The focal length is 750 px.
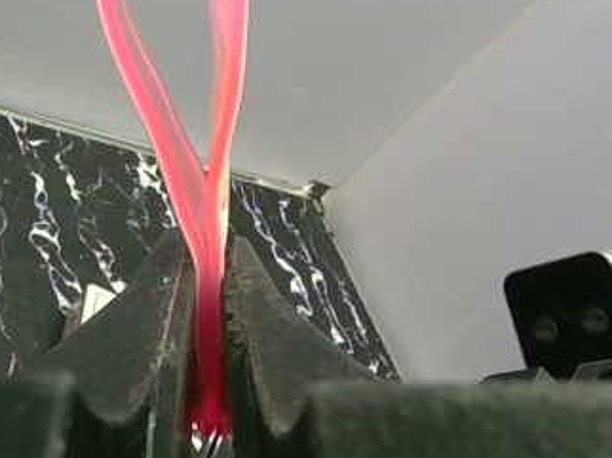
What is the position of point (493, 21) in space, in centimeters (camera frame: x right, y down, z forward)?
(20.2, -22.6, 82.0)

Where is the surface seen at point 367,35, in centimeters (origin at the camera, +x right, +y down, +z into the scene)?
(6.4, -20.2, 77.3)

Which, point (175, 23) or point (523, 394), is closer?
point (523, 394)

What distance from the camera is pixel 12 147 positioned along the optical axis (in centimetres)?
60.0

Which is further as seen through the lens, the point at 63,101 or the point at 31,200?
the point at 63,101

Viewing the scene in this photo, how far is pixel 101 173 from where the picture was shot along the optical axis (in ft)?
2.168

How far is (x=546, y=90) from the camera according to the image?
0.786m

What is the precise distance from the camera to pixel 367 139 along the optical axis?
35.94 inches

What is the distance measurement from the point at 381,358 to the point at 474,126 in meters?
0.272

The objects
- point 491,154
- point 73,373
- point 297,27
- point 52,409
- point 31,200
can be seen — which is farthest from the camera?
point 491,154

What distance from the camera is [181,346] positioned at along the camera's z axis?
9.3 centimetres

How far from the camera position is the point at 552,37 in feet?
2.597

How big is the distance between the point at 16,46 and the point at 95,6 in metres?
0.077

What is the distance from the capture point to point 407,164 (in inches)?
35.10

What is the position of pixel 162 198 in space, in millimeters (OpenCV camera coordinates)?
(-137, -29, 701)

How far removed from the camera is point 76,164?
64.5 cm

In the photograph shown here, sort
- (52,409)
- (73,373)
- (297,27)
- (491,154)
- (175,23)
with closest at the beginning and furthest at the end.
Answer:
(52,409), (73,373), (175,23), (297,27), (491,154)

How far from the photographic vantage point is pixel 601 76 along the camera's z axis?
0.747 meters

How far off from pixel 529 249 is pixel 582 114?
0.142 m

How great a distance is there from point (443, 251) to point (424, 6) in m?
0.262

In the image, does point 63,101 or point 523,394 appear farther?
point 63,101

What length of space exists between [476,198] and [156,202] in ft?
1.134

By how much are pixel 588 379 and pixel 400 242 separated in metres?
0.648
